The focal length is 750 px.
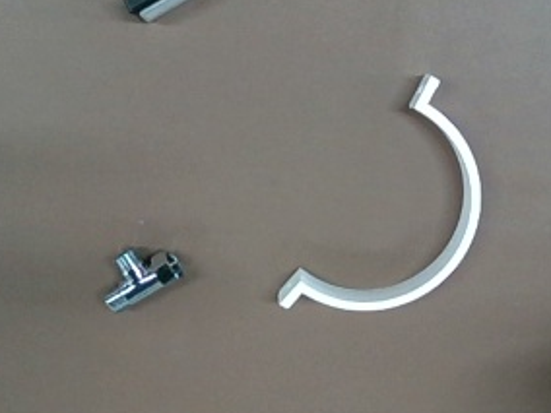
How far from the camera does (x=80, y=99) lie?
1.738ft

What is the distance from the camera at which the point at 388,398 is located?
578 millimetres

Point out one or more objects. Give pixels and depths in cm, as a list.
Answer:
- white curved strip (460,235): 54.0 cm

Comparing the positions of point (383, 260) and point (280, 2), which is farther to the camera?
point (383, 260)

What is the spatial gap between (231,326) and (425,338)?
0.482ft

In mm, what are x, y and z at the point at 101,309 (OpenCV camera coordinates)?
(-129, 77, 562)

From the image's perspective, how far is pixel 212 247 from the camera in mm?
552

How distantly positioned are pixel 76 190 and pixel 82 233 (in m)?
0.03

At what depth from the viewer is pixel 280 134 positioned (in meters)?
0.54

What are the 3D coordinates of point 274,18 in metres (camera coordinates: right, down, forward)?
(0.000, -0.130, 0.518)

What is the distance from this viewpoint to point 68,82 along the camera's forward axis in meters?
0.53

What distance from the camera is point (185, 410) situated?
580mm

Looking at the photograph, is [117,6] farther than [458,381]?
No

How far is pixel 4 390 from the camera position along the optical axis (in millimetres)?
575

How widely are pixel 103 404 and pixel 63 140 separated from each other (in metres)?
0.20

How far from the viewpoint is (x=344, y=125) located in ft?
1.75

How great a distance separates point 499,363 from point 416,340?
6.8 centimetres
